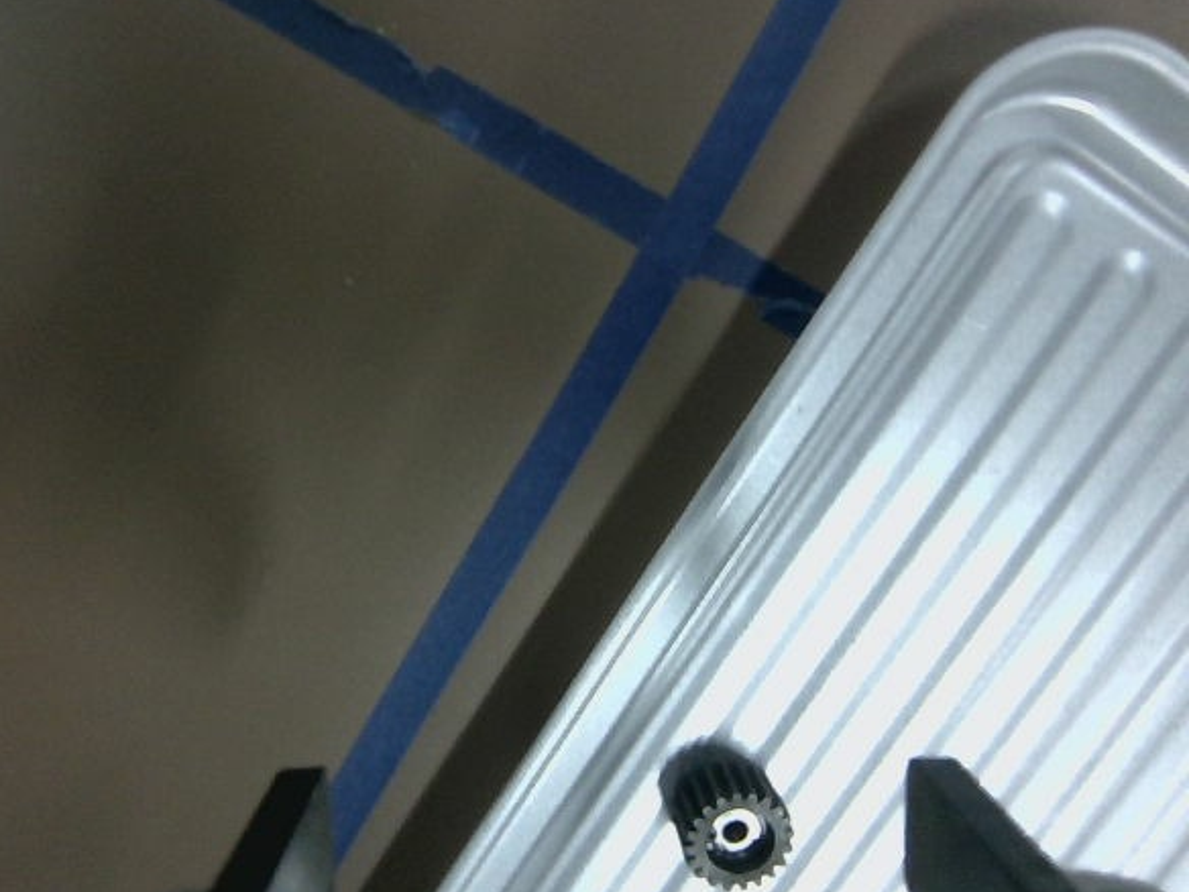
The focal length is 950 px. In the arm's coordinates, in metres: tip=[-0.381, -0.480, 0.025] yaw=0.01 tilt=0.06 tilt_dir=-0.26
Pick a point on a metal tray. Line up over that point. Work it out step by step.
Metal tray: pixel (929, 556)
Going straight down, the gripper lands at: (594, 723)
Error right in the picture ≈ 0.066 m
Error up in the picture ≈ 0.031 m
Picture right, in the arm's axes = (cos(yaw), sin(yaw)) = (cos(0.01), sin(0.01)) = (1.000, 0.010)
Picture up, in the arm's axes = (-sin(yaw), cos(yaw)) = (-0.010, 1.000)
Move = error right * picture right + error up * picture up = 0.066 * (1.000, 0.010) + 0.031 * (-0.010, 1.000) = (0.066, 0.032) m
Target = tip + move = (-0.381, -0.480) + (0.066, 0.032) = (-0.315, -0.448) m
Length of the move = sqrt(0.066^2 + 0.032^2) = 0.073 m
Lined up before moving (within 0.02 m)? 0.073 >= 0.02, so no
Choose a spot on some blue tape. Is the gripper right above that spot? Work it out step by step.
Blue tape: pixel (526, 147)
Going straight down, the gripper lands at: (594, 723)
Error right in the picture ≈ -0.011 m
Error up in the picture ≈ 0.110 m
Picture right, in the arm's axes = (cos(yaw), sin(yaw)) = (cos(0.01), sin(0.01)) = (1.000, 0.010)
Picture up, in the arm's axes = (-sin(yaw), cos(yaw)) = (-0.010, 1.000)
Move = error right * picture right + error up * picture up = -0.011 * (1.000, 0.010) + 0.110 * (-0.010, 1.000) = (-0.012, 0.110) m
Target = tip + move = (-0.381, -0.480) + (-0.012, 0.110) = (-0.393, -0.370) m
Length of the move = sqrt((-0.012)^2 + 0.110^2) = 0.111 m
Lined up (within 0.02 m)? 0.111 >= 0.02, so no
